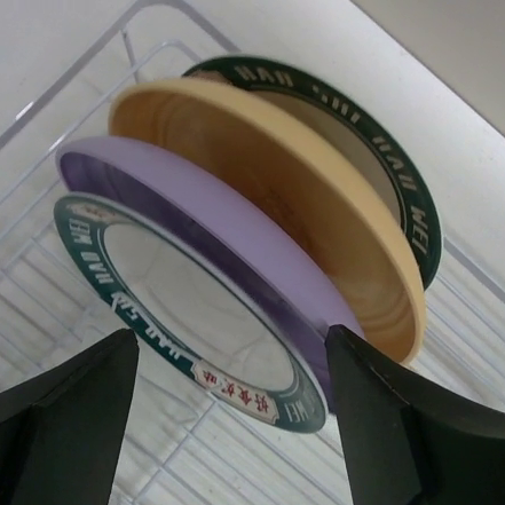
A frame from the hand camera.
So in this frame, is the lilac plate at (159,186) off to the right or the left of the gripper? left
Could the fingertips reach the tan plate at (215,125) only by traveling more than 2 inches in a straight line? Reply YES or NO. YES
